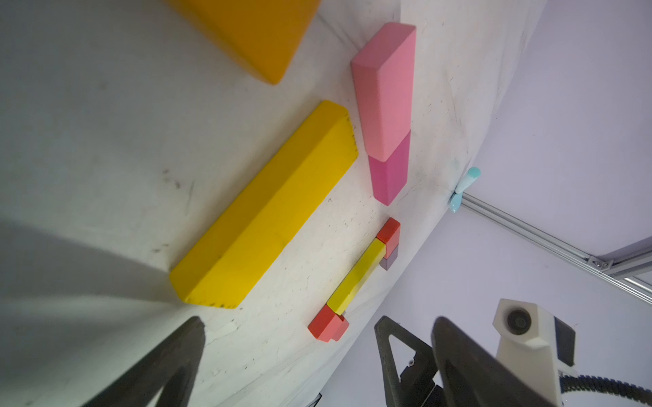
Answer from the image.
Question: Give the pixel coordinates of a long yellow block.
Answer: (267, 208)

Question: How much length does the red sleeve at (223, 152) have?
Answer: Not found.

